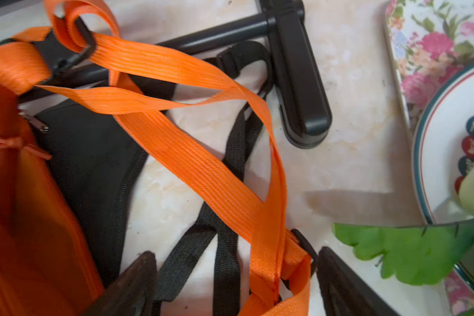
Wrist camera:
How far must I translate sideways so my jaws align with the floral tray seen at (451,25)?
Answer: 212 millimeters right
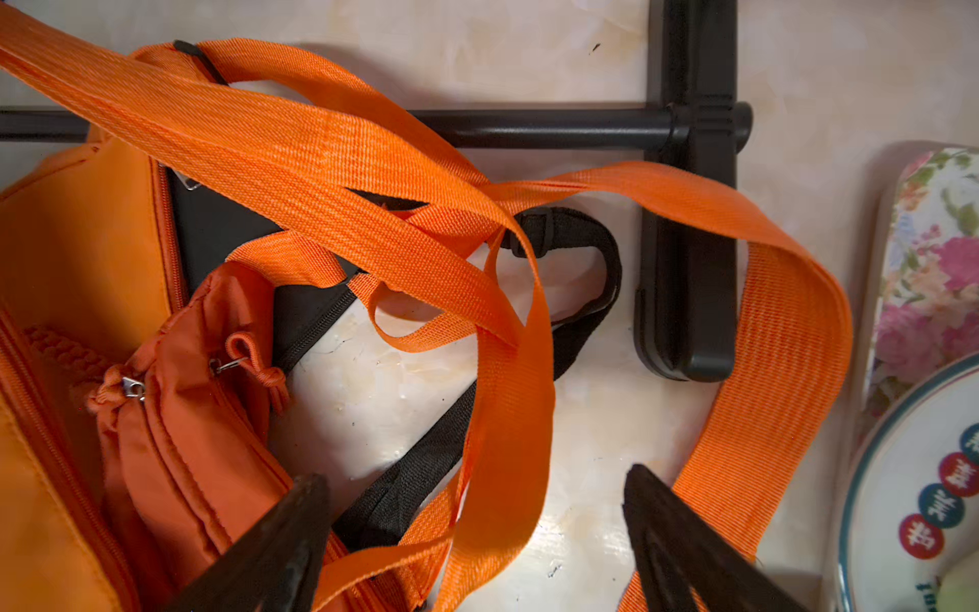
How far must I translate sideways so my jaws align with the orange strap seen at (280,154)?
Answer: 83 millimeters left
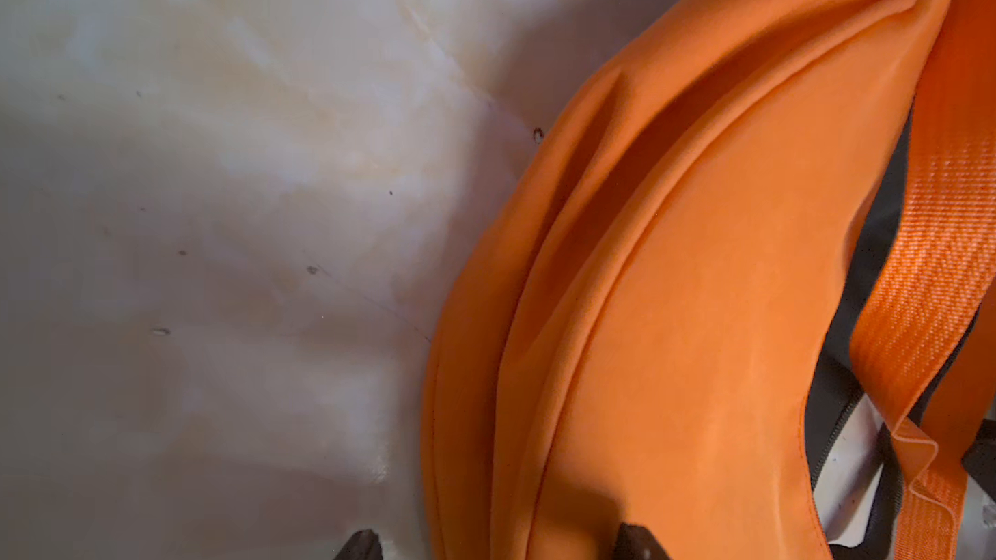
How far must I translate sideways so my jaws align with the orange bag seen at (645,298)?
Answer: 31 millimeters right
